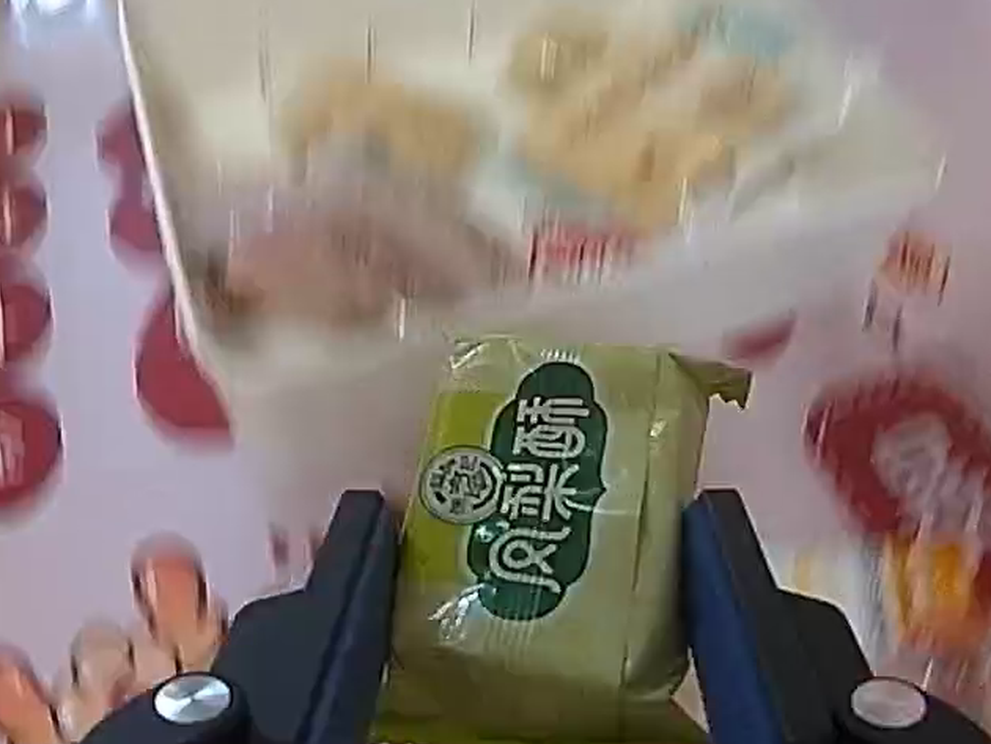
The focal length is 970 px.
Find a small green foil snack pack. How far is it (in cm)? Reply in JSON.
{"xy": [534, 620], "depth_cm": 11.1}
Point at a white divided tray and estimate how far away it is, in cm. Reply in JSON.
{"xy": [438, 2], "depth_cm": 49.7}
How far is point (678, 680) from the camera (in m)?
0.107
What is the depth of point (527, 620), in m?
0.111
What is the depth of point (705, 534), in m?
0.114
